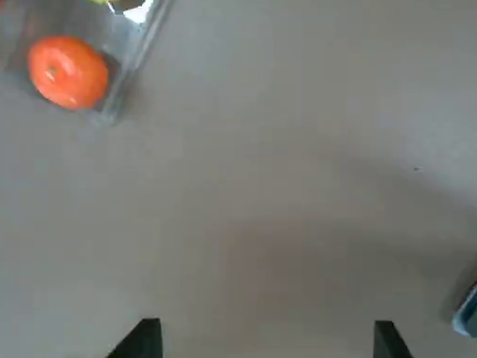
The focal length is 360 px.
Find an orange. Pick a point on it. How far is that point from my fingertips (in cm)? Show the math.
Where the fingertips would meet: at (269, 325), depth ~ 15.6 cm
Orange: at (68, 72), depth ~ 39.0 cm
Ahead = object depth - fingertip depth = 39.0 - 15.6 = 23.4 cm
Right of the fingertips ~ -23.2 cm
Down from the fingertips ~ -19.8 cm
Distance = sqrt(ahead**2 + right**2 + down**2) = sqrt(23.4**2 + (-23.2)**2 + (-19.8)**2) = 38.4 cm
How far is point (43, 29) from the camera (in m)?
0.439
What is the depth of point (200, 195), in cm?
52.3
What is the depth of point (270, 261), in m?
0.554
